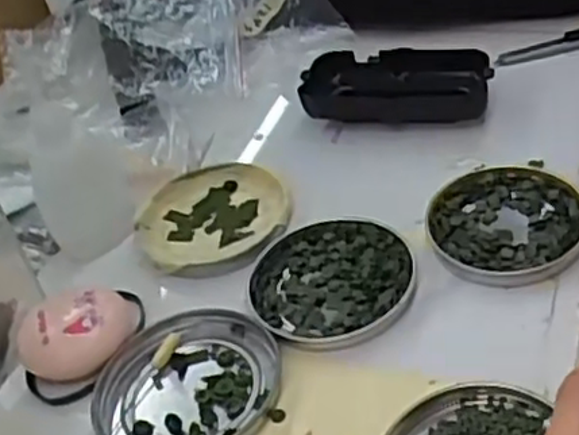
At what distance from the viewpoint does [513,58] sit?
1.751ft

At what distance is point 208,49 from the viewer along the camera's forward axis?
0.575 meters

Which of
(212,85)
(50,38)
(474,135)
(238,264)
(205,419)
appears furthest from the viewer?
(50,38)

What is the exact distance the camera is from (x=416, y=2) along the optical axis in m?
0.727

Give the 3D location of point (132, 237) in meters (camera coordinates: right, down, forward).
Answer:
(-0.081, 0.010, 0.465)

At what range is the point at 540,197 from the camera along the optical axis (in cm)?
42.4

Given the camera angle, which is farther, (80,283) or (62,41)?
(62,41)

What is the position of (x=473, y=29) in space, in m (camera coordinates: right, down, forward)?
(0.124, -0.128, 0.570)

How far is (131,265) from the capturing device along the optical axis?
1.498 feet

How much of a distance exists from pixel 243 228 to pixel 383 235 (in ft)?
0.270

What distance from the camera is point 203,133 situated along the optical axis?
1.739 feet

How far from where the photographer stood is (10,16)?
63.8cm

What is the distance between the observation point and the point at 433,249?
0.405 metres

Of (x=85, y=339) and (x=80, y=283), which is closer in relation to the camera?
(x=85, y=339)

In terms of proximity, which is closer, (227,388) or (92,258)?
(227,388)

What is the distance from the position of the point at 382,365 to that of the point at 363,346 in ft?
0.043

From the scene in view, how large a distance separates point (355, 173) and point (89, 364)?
203 millimetres

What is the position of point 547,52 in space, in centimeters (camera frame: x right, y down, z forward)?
(16.5, -10.6, 53.2)

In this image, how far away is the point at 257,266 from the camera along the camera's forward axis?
1.424ft

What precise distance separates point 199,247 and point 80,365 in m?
0.092

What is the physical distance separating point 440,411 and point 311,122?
0.715ft

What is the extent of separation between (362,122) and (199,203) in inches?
4.15

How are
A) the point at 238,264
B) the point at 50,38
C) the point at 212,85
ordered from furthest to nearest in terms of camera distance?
1. the point at 50,38
2. the point at 212,85
3. the point at 238,264
